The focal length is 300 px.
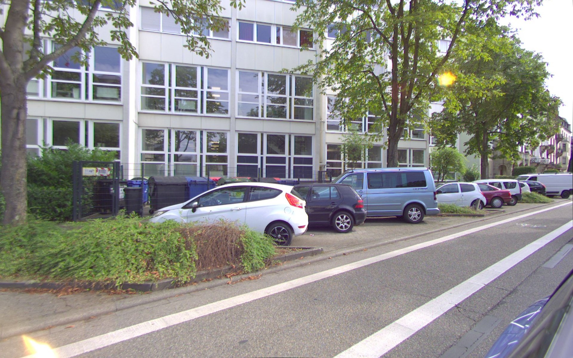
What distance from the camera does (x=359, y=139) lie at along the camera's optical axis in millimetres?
21177

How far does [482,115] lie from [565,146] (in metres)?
74.0

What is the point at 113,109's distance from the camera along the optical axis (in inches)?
590

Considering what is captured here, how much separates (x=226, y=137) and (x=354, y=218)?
1339 cm

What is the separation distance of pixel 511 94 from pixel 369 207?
17.8 m

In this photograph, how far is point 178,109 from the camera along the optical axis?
17.6 m

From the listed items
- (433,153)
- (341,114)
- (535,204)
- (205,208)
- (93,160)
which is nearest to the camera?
(205,208)

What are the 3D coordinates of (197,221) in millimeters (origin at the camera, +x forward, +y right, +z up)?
(5804, -1670, -871)

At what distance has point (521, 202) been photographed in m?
19.7

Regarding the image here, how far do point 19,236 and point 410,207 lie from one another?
10.5 meters

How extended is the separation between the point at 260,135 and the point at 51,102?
457 inches

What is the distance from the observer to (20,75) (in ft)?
17.5

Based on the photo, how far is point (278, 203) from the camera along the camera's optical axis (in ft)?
21.8

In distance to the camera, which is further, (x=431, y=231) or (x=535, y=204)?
(x=535, y=204)

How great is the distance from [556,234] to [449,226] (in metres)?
2.59

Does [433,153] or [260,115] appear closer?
[260,115]

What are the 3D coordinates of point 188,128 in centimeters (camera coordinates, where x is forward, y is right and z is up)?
(1751, -554, 269)

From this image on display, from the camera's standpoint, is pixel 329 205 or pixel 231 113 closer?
pixel 329 205

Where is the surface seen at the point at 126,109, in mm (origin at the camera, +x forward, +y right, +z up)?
(15124, -7987, 3252)

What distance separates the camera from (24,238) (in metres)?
4.99

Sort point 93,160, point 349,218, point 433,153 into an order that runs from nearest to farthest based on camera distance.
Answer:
1. point 349,218
2. point 93,160
3. point 433,153

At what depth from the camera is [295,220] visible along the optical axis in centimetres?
657

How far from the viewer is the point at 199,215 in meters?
6.60
